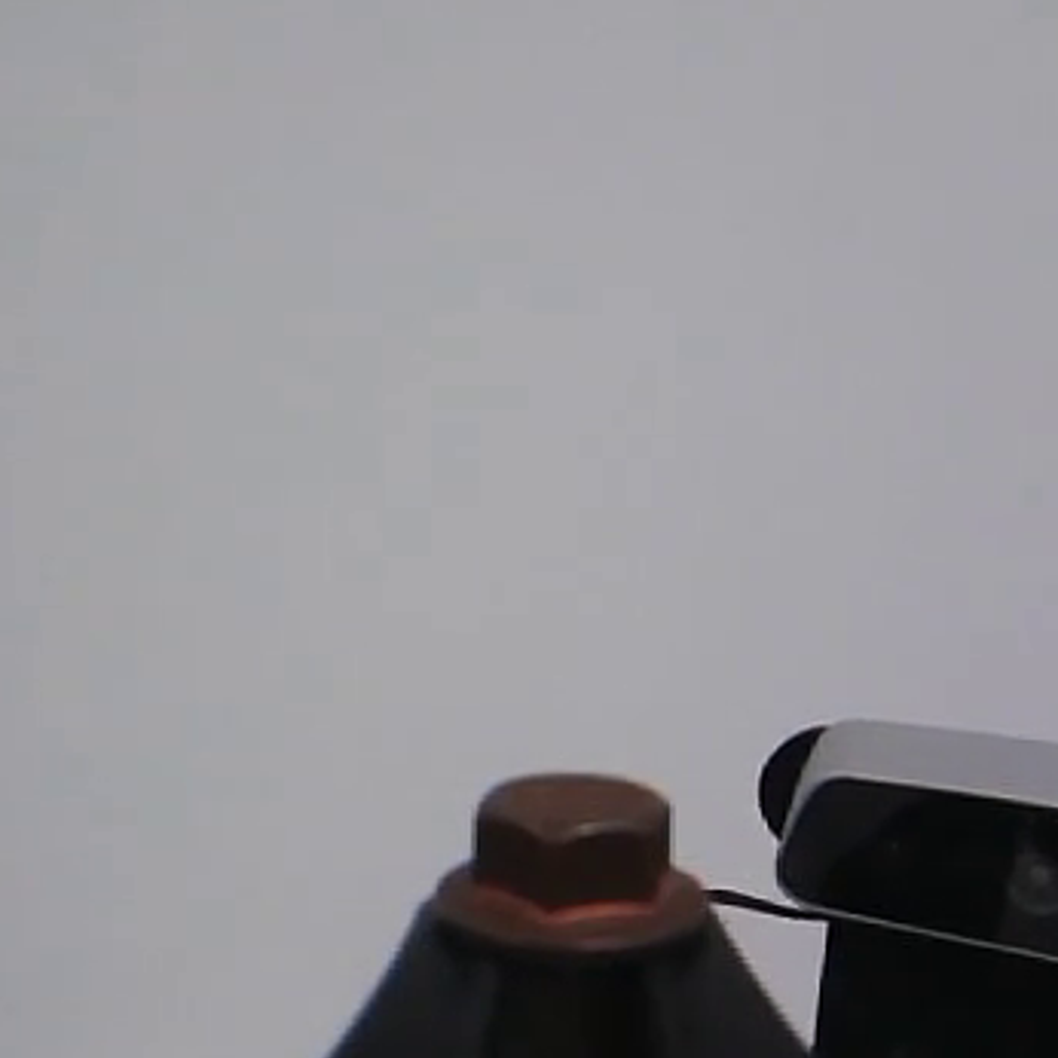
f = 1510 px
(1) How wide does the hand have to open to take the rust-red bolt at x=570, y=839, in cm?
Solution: Around 1.4 cm
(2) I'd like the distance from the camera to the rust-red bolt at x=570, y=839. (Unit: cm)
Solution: Around 10.4 cm
